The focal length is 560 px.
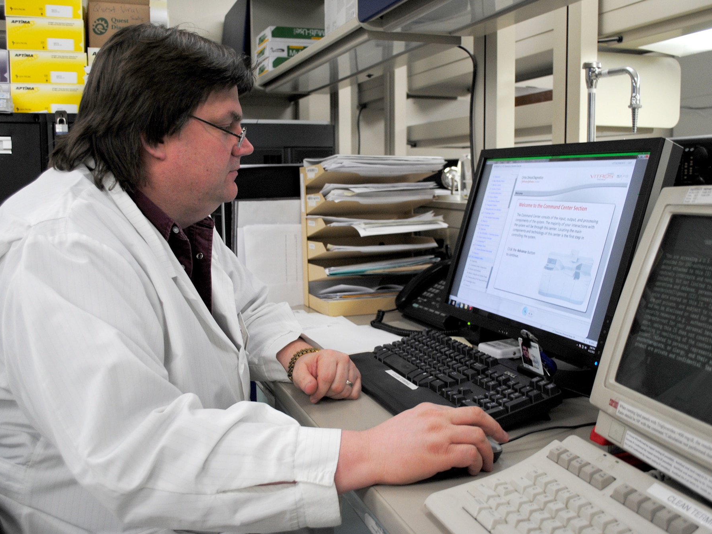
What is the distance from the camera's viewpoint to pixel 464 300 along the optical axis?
108 cm

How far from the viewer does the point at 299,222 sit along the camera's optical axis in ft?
5.55

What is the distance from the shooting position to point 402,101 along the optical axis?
7.68ft

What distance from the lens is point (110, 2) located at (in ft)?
7.23

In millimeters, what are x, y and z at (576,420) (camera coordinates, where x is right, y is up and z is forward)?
(306, -214, 774)

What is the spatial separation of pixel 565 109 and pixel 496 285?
0.80 meters

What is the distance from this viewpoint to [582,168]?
34.4 inches

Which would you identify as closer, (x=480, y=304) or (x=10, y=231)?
(x=10, y=231)

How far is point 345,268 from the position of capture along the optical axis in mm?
1499

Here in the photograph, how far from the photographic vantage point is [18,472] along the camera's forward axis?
2.45ft

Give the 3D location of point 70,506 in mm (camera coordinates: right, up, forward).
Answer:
(-382, -319, 745)

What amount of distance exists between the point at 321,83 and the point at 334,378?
1.61 meters

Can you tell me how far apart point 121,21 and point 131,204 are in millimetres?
1744

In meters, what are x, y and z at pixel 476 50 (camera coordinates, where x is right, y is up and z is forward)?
(0.31, 0.55, 1.43)

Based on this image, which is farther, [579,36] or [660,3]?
[579,36]

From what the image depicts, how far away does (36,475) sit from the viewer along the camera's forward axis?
0.75 m

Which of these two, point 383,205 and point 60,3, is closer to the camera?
point 383,205

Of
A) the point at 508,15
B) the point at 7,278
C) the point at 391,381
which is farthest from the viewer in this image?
the point at 508,15

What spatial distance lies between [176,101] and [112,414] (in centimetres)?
49

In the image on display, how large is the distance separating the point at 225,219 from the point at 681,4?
1.28m

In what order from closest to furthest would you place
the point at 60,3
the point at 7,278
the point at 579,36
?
the point at 7,278
the point at 579,36
the point at 60,3

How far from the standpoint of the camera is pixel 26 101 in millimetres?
2074

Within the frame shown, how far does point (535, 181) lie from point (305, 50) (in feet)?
3.29
